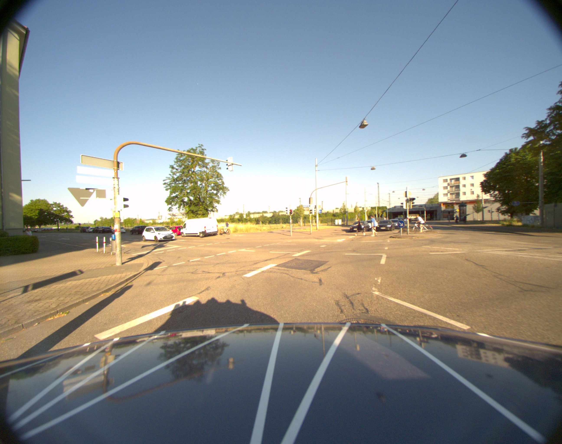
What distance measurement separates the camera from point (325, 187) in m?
21.7

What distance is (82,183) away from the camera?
24.4 ft

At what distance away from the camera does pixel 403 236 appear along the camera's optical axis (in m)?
17.2

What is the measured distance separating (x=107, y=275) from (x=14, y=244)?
34.6 feet

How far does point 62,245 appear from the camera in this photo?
19361 mm

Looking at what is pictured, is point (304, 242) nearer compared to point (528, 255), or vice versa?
point (528, 255)

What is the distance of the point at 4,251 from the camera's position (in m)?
11.2

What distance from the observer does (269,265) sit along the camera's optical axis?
7.26 meters

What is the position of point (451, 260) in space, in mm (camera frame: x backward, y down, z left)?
(-7028, 1280, -6042)

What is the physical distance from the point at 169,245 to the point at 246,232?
1461cm

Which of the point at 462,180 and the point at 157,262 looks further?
the point at 462,180

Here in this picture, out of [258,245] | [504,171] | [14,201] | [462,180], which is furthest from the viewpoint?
[462,180]

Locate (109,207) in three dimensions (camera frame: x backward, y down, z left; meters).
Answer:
(-8.13, -0.69, 7.10)

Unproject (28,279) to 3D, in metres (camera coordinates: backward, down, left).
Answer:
(-6.55, 1.83, 8.41)

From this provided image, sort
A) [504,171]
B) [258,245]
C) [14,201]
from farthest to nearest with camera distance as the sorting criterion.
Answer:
[504,171]
[14,201]
[258,245]

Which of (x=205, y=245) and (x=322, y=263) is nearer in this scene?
(x=322, y=263)

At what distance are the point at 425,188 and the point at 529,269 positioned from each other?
48.7 metres

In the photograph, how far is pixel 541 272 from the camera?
5.25m

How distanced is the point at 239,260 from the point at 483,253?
33.1 ft

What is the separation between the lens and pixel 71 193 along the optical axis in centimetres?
768

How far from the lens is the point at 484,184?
4275cm

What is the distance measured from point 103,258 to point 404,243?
57.3ft

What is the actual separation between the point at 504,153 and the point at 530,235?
30.5 m
